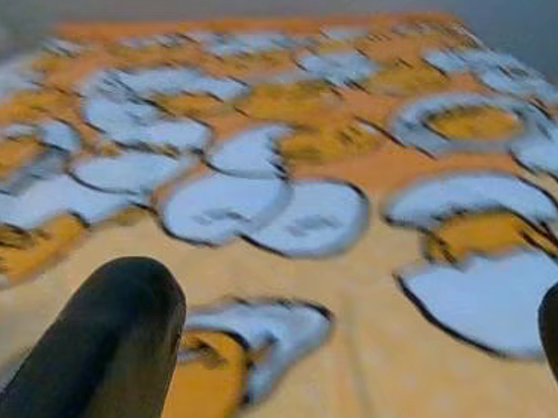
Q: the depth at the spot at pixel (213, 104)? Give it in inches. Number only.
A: 32.0
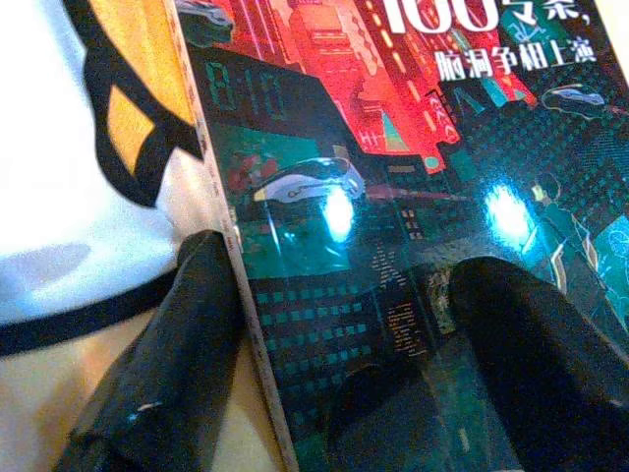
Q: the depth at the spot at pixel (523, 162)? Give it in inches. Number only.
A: 4.8
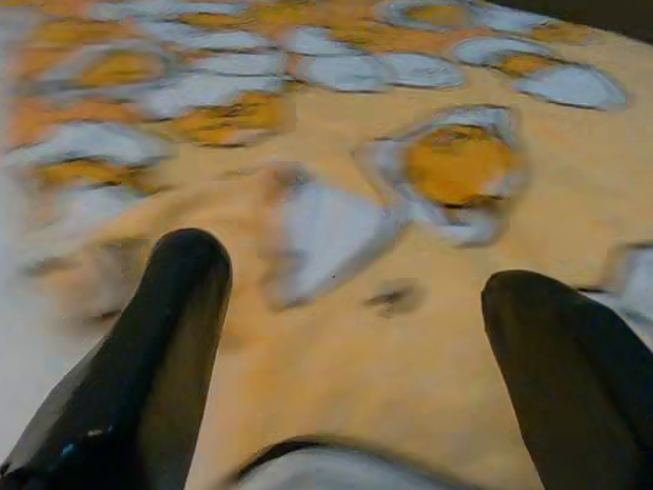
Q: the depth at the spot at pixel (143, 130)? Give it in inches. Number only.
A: 18.6
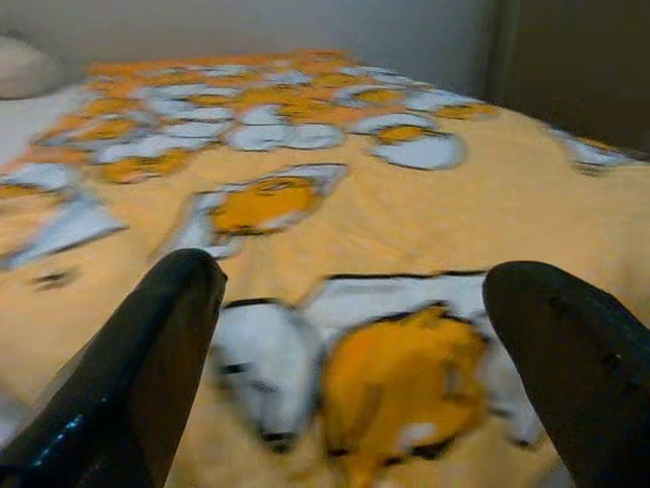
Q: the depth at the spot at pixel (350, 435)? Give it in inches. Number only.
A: 12.0
